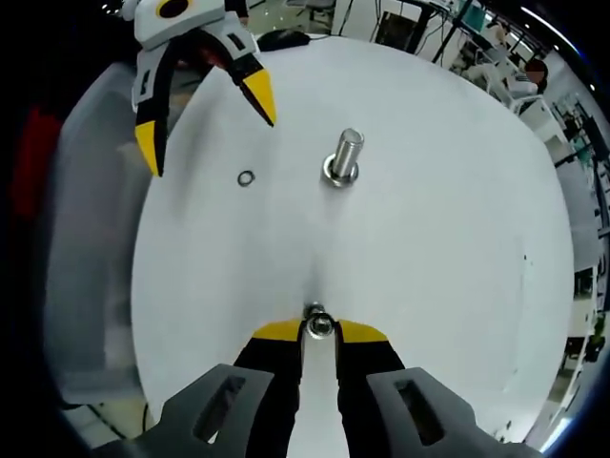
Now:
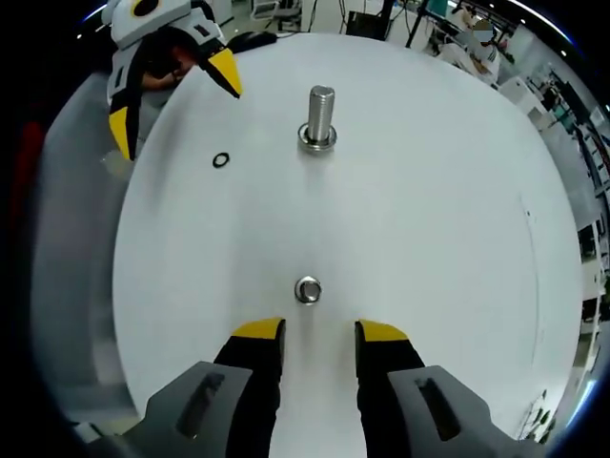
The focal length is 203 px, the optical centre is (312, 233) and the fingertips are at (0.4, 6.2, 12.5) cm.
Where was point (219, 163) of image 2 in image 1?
[243, 181]
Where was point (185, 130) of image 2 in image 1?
[210, 136]
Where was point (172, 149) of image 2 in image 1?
[197, 155]
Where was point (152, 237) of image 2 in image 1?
[174, 244]
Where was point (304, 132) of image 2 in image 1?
[328, 164]
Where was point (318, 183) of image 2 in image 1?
[337, 215]
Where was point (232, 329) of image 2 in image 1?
[252, 331]
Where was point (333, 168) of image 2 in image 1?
[351, 201]
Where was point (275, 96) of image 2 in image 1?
[304, 114]
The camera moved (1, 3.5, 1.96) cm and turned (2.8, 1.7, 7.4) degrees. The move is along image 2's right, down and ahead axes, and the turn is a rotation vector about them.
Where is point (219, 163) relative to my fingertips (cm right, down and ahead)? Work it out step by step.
Match in image 1: (243, 181)
Lens distortion: too large to triangulate
Depth: about 17.7 cm
Right of the camera: about -9.2 cm
Down from the camera: about -6.9 cm
Offset = (right, down, depth) - fingertips = (-9.2, -6.9, 17.7) - (0.4, 6.2, 12.5) = (-9.6, -13.1, 5.2) cm
Is that point where the fingertips would close? no
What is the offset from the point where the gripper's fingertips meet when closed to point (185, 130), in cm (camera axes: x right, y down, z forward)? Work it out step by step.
Match in image 1: (210, 136)
Lens distortion: too large to triangulate
Depth: about 19.2 cm
Right of the camera: about -15.8 cm
Down from the camera: about -12.9 cm
Offset = (right, down, depth) - fingertips = (-15.8, -12.9, 19.2) - (0.4, 6.2, 12.5) = (-16.2, -19.1, 6.7) cm
Is that point where the fingertips would close? no
